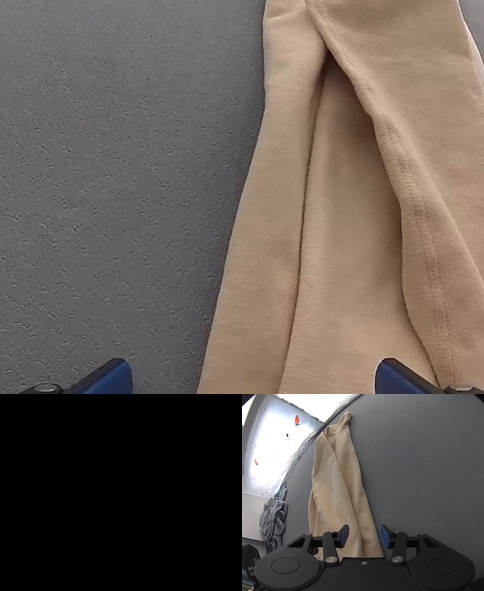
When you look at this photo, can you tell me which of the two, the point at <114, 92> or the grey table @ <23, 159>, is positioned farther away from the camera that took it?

The point at <114, 92>.

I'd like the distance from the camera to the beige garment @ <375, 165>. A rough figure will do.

21 centimeters.

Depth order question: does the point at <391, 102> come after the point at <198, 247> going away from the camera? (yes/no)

Yes.

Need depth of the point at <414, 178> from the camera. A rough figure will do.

19 centimeters.

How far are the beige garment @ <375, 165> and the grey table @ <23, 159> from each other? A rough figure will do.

17 centimeters.

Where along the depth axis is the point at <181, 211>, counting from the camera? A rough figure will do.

20 centimeters.

